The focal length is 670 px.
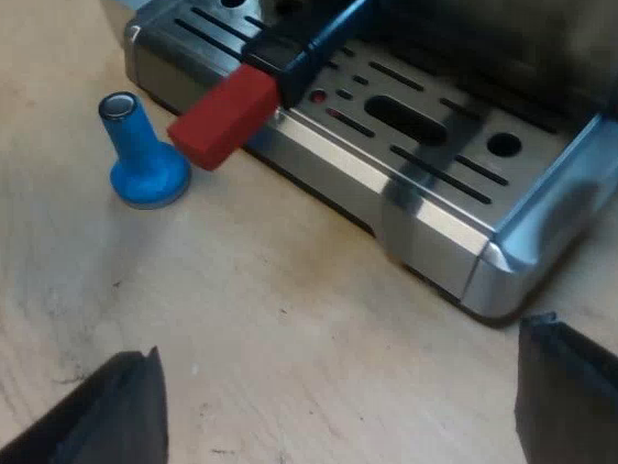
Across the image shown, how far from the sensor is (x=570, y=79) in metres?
0.391

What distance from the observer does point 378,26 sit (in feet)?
1.457

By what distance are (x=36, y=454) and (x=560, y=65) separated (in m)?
0.379

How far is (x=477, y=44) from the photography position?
0.420 m

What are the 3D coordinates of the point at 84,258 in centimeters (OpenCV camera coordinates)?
(-14.1, 1.7, 42.7)

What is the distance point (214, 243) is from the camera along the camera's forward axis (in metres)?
0.424

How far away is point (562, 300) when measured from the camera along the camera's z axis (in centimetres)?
37.9

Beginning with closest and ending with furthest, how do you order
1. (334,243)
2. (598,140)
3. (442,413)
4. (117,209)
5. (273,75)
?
(273,75) → (442,413) → (598,140) → (334,243) → (117,209)

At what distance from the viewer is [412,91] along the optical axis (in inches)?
16.01

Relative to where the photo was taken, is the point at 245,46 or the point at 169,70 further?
the point at 169,70

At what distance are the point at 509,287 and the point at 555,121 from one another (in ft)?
0.348

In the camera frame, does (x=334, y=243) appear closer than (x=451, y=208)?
No

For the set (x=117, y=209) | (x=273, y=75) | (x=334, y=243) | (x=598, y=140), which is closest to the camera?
(x=273, y=75)

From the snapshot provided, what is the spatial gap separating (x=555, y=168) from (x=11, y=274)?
330 mm

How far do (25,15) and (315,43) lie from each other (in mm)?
399

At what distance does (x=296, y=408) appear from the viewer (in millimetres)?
357

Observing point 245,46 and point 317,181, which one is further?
point 317,181

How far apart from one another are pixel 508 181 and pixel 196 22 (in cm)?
24.0

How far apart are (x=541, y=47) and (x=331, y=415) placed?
241mm

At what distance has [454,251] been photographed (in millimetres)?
349

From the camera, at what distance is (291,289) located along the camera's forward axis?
1.310 feet

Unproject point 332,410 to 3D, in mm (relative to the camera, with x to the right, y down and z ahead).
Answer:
(12, 94, 354)

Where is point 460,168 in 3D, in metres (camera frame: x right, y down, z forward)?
(0.083, -0.035, 0.368)
